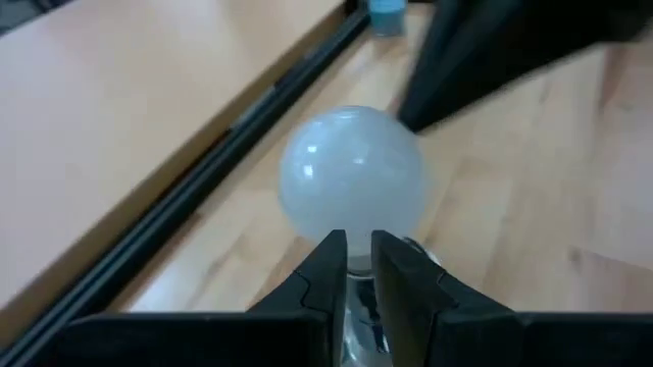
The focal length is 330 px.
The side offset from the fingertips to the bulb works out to 0.3 centimetres left.
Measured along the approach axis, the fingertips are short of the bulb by 0.5 centimetres.
